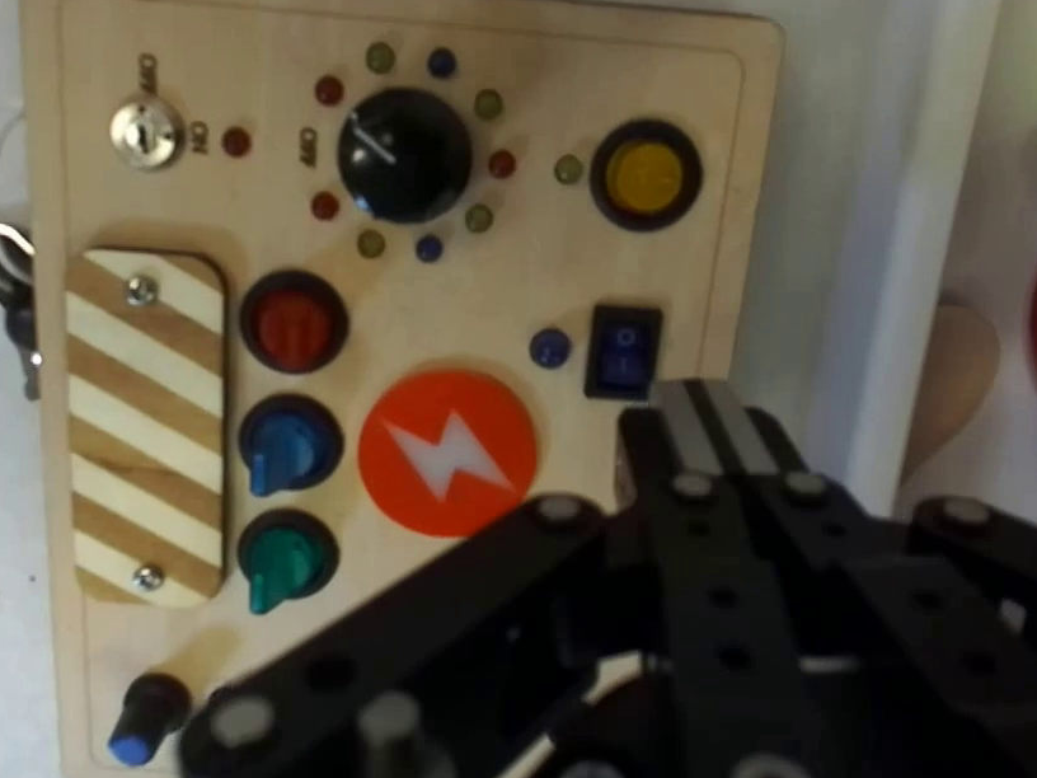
I'm about to grab the blue rocker switch. How wide is it (millimeters)? Tell me briefly.
Just about 15 millimetres.
Taking depth into account, what's the distance between the yellow button at pixel 643,178 and the red button at pixel 296,324 (millimeters)? Tell me briefly.
Approximately 78 millimetres.
how long the blue rocker switch is (millimeters)? Answer in a sentence.
It measures roughly 21 millimetres.
